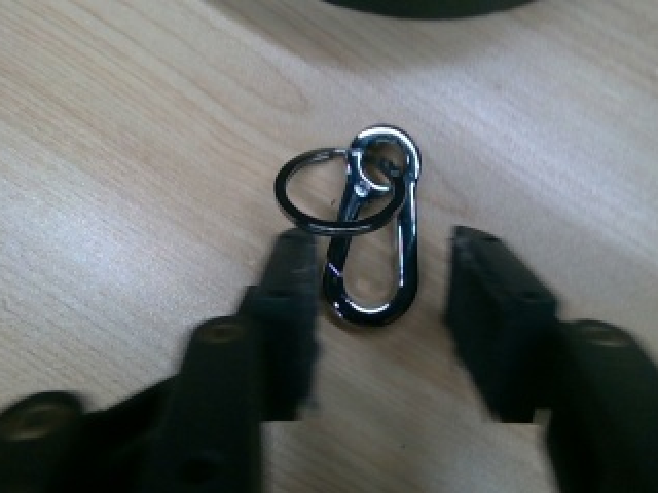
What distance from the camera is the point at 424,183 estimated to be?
113 mm

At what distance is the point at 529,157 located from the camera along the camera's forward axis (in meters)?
0.112

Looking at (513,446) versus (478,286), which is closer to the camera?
(478,286)

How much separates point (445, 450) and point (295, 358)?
60 mm

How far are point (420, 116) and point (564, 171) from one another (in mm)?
40

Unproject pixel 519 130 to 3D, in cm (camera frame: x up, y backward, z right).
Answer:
(3.0, -11.2, 4.9)

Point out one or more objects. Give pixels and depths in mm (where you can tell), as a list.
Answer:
- key ring (323, 196)
- table (66, 155): 115 mm
- carabiner (379, 241): 113 mm

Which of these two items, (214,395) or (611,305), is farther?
(611,305)

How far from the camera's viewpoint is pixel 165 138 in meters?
0.114

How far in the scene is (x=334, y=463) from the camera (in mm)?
112

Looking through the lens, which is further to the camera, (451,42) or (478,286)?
(451,42)

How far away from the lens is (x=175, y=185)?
114 mm

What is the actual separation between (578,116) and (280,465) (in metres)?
0.117

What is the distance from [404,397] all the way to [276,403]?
0.046 meters

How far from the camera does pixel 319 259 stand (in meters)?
0.108

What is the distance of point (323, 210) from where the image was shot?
113mm

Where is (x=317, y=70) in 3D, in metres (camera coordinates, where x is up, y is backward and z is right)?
(0.045, -0.114, -0.003)

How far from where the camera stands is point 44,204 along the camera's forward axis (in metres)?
0.115
